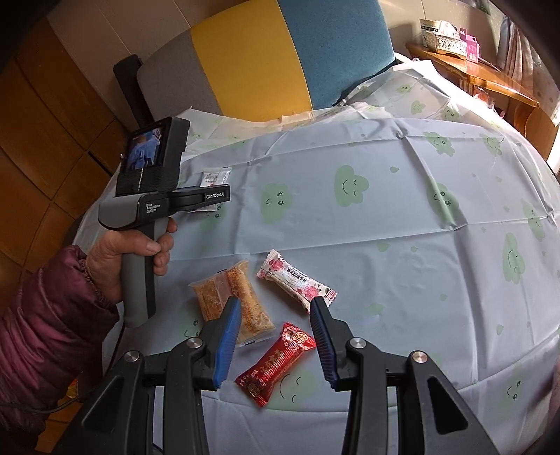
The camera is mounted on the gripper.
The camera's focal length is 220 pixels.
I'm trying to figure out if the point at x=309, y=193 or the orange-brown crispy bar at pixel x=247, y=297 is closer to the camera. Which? I'd say the orange-brown crispy bar at pixel x=247, y=297.
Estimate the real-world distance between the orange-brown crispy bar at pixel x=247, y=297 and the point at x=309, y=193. Just about 15.0 centimetres.
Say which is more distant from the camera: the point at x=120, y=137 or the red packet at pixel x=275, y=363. The point at x=120, y=137 is farther.
